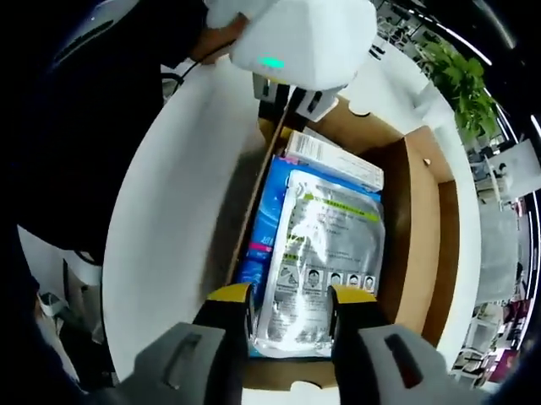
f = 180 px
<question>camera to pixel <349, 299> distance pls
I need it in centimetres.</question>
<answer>8.5 centimetres.</answer>
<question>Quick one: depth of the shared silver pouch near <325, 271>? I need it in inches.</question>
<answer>6.0 inches.</answer>
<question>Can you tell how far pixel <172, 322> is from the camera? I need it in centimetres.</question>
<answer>15.0 centimetres.</answer>
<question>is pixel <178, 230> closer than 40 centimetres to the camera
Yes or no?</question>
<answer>Yes.</answer>
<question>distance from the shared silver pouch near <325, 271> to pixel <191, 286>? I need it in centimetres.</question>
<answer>14.9 centimetres.</answer>
